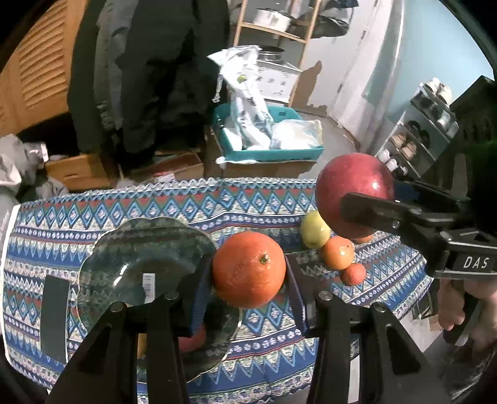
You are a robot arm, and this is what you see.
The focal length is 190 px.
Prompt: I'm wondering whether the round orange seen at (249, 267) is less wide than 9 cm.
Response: yep

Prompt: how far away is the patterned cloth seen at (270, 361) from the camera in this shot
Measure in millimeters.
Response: around 201 mm

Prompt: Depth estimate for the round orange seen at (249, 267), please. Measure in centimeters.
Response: around 9.3 cm

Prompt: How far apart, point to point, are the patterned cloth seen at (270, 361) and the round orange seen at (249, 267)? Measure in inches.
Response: around 8.4 in

